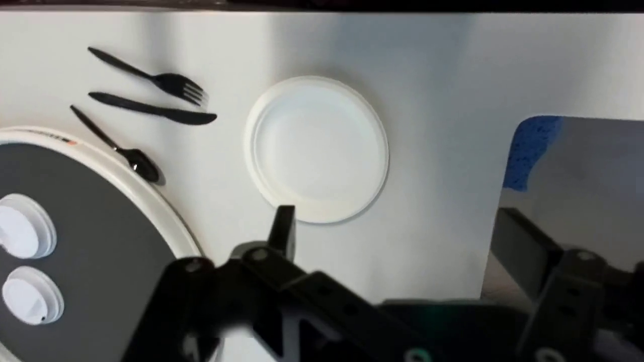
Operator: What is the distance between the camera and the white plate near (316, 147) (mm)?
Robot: 379
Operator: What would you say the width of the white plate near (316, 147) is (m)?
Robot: 0.15
